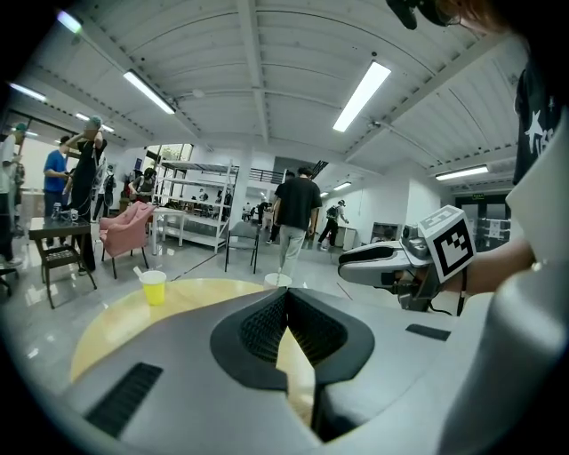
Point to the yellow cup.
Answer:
(152, 287)

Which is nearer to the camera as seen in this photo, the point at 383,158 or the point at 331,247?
the point at 383,158

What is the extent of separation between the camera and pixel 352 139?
2516 millimetres

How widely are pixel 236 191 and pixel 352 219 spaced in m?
4.167

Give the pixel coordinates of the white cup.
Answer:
(277, 279)

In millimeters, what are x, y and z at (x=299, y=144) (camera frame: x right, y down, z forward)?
(341, -2122, 3173)

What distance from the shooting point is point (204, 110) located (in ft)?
6.838

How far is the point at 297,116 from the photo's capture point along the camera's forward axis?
218.6 cm

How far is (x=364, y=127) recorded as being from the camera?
201.4 cm

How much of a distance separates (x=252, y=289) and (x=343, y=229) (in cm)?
486.9

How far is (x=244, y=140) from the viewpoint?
10.087 feet

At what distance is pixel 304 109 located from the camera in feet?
6.429

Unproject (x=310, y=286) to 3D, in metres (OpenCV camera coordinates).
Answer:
(0.410, 1.009, 2.103)

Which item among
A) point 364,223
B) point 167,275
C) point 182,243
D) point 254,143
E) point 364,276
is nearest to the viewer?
point 364,276

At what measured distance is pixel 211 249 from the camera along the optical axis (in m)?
2.819

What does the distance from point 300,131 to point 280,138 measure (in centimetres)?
61.5

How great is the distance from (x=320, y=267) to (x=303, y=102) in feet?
11.165

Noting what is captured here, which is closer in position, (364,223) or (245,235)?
(245,235)

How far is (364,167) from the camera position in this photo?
3330 millimetres
